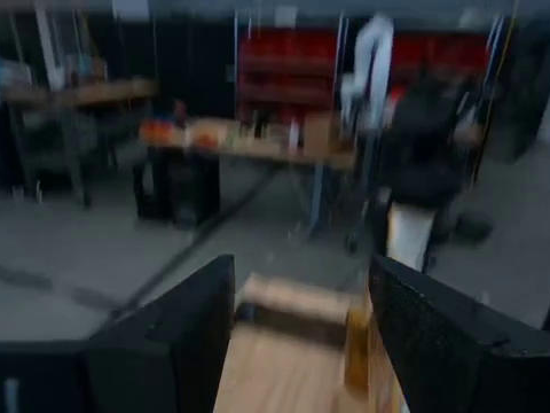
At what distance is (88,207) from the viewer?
340.6 centimetres

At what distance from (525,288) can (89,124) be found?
3721 mm

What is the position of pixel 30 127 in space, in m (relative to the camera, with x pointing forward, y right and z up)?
(3.513, -2.331, 0.748)

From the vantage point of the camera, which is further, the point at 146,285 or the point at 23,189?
the point at 23,189

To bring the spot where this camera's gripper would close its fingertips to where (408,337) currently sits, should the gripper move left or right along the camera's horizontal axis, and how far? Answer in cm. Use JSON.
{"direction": "right", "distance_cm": 2.0}

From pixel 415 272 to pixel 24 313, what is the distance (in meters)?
2.528

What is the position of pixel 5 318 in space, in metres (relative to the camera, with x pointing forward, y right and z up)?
(2.028, -1.495, -0.619)

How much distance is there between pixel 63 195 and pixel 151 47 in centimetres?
211.8

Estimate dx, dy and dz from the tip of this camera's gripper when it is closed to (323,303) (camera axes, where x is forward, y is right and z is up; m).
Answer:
(0.826, 0.113, -0.225)

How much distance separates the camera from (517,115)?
4.940m

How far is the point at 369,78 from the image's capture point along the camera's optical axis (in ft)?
7.891

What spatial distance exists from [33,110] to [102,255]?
1747 mm

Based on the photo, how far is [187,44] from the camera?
442.9cm

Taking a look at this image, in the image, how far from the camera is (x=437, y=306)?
0.237 feet

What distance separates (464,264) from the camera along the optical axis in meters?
2.594

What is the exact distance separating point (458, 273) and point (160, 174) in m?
2.345

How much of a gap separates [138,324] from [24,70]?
4343 millimetres

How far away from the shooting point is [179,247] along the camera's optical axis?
2.836 metres

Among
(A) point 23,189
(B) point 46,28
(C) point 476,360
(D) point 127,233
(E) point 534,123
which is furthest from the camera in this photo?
(E) point 534,123

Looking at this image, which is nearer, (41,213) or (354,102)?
(354,102)

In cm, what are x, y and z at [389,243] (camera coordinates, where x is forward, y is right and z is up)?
(41.4, 12.7, -4.2)

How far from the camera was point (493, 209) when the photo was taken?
3488 millimetres

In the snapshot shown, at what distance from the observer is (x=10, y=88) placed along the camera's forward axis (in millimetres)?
3271

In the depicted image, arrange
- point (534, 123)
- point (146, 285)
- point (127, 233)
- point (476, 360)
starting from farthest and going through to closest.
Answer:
point (534, 123) → point (127, 233) → point (146, 285) → point (476, 360)

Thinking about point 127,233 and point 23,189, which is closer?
point 127,233

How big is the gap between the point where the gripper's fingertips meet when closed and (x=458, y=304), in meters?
0.045

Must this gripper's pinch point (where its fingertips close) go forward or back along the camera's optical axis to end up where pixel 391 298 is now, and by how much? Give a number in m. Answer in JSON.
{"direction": "back", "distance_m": 0.019}
